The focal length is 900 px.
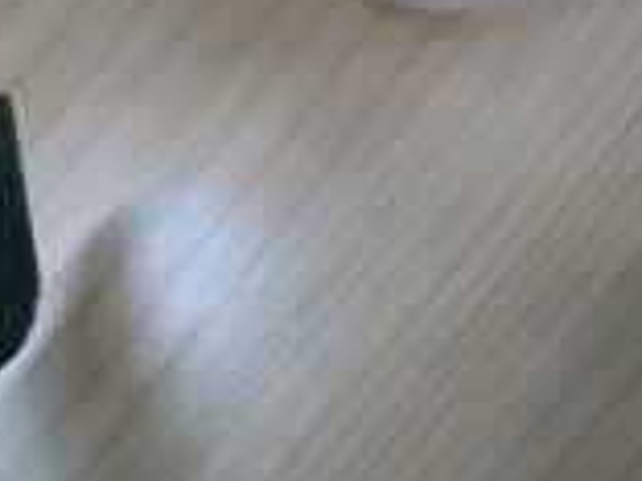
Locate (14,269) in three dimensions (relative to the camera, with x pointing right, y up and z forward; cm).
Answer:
(-2.9, -0.2, 8.9)

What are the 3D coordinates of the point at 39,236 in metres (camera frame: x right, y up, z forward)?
(-0.036, 0.001, 0.119)

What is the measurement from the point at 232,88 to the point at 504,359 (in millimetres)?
51

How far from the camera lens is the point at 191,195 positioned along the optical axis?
0.390ft

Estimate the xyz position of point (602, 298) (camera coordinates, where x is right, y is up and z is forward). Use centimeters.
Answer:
(3.6, -0.7, 11.2)

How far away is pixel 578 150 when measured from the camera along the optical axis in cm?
11.7

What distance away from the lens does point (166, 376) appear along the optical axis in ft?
0.373

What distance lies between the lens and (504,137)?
11.8 cm

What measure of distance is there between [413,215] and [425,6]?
0.028 metres

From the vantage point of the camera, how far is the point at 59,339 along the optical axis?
0.116 meters

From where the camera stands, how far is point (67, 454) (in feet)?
0.369

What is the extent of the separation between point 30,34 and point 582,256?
81 millimetres

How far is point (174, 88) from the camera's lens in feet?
0.402

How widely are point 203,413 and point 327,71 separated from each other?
1.85 inches

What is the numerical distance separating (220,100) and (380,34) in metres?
0.024

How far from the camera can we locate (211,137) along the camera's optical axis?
12.1 centimetres

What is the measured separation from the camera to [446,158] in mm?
118

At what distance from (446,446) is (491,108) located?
0.044 metres
